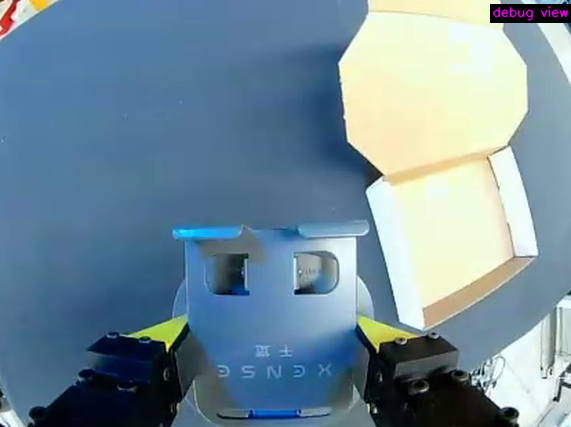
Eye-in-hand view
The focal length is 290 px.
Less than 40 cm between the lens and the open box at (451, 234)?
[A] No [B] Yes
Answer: B
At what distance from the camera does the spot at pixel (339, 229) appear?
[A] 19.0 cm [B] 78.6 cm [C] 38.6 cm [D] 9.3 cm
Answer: D
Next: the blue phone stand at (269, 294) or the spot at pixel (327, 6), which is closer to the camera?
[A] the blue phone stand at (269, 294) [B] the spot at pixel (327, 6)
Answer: A
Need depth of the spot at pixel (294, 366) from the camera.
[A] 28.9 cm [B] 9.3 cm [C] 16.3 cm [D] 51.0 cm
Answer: B
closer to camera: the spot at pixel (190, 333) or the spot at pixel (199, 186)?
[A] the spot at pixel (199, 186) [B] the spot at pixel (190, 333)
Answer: B
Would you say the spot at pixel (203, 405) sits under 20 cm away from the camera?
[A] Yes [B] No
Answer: A
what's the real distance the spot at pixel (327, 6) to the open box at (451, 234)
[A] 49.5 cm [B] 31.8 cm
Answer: B
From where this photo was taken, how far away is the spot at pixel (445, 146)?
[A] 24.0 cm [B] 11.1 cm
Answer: A
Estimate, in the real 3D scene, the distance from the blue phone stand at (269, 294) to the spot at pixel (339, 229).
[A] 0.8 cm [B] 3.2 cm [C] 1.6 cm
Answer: B
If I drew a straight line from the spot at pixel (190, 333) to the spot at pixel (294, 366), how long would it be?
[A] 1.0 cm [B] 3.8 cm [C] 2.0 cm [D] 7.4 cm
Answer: B
